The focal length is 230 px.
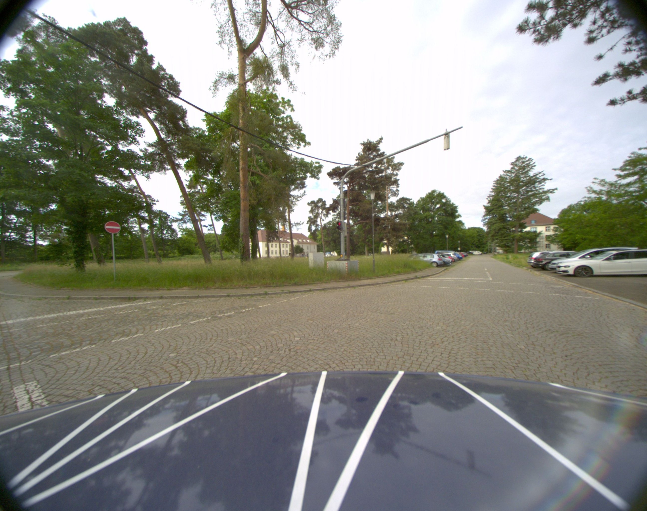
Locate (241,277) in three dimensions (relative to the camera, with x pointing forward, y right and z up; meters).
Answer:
(11.35, -4.19, -0.96)

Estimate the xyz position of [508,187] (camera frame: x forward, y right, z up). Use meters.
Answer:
(70.14, 56.77, 21.74)

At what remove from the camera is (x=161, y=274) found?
38.3 feet

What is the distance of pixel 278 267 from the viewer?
39.0ft

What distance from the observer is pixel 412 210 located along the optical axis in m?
69.4

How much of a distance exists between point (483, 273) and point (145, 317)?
19.6 m

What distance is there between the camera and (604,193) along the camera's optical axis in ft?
62.7

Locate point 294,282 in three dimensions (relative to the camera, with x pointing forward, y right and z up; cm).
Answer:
(1173, -158, -123)

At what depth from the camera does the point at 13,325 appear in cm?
605

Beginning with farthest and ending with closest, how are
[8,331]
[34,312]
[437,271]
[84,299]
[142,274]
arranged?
1. [437,271]
2. [142,274]
3. [84,299]
4. [34,312]
5. [8,331]

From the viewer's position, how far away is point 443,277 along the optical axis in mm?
14753

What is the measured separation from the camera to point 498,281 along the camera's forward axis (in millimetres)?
12105

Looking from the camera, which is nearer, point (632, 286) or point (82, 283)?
point (632, 286)

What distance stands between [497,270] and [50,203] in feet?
94.2

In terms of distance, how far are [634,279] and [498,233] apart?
2925 inches

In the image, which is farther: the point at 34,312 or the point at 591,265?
the point at 591,265

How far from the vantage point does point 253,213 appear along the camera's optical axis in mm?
23419

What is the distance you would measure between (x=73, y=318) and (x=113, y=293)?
176 inches

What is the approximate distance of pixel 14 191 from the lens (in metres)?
12.4

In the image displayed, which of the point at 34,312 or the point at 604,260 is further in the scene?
the point at 604,260

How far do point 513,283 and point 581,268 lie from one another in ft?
17.0

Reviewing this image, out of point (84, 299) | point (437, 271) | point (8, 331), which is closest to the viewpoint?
point (8, 331)

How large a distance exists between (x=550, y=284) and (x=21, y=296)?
2516 centimetres
